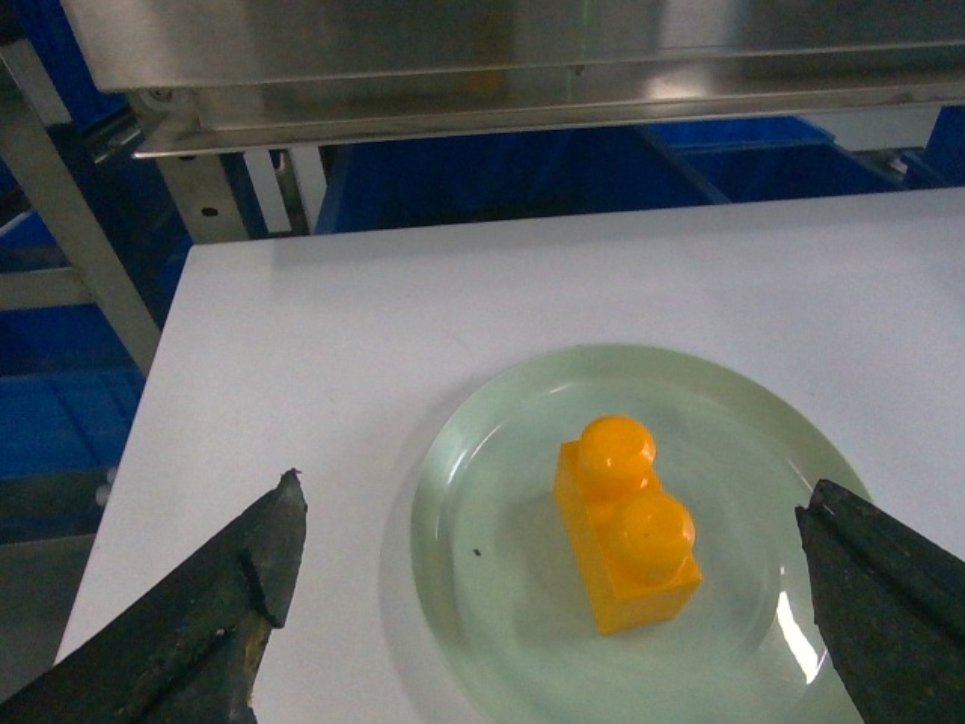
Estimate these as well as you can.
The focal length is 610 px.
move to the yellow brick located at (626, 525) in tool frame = 1.3 in to the right; 2.7 in down; 2.6 in forward
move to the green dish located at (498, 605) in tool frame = 0.3 in to the left; 4.8 in down; 3.1 in forward
